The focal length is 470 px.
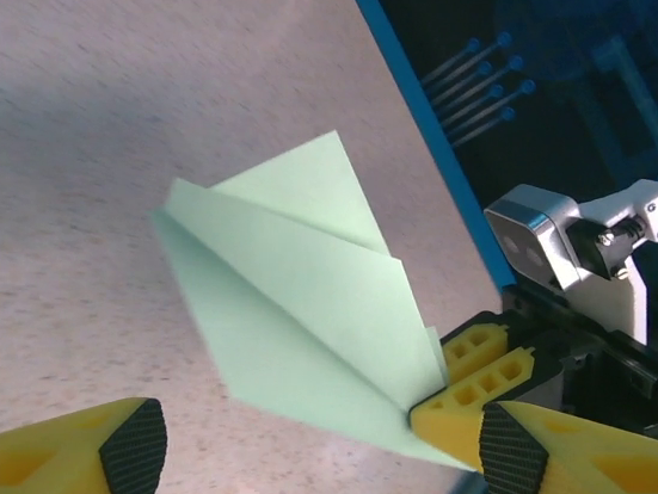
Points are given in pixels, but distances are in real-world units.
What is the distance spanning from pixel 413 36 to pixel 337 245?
650mm

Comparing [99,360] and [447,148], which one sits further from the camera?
[447,148]

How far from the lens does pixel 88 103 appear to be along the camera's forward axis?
0.35 metres

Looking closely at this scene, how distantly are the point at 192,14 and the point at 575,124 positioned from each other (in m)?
0.50

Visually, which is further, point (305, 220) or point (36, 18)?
point (36, 18)

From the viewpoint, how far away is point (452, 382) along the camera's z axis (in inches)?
8.87

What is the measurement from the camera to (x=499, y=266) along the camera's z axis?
0.69 meters

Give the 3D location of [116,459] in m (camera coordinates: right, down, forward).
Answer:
(-0.034, 0.034, 0.072)

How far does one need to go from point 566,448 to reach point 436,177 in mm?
610

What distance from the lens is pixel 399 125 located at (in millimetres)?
636

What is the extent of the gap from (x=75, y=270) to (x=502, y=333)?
0.26 meters

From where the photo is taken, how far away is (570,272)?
8.17 inches

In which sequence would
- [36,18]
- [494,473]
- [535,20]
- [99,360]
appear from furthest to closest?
[535,20], [36,18], [99,360], [494,473]

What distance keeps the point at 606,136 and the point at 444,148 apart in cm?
21.3

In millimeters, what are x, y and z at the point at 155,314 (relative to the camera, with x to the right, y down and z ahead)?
(-122, 48, 324)

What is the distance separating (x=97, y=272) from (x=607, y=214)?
295 millimetres

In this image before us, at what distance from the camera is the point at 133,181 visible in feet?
1.14

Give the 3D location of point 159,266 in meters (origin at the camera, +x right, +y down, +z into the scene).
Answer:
(-0.125, 0.015, 0.338)

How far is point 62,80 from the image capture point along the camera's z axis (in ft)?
1.11

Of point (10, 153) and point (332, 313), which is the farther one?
point (10, 153)

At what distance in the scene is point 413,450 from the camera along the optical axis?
22.5cm

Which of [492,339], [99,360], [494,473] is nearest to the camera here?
[494,473]

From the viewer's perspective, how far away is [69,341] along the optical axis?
0.28m
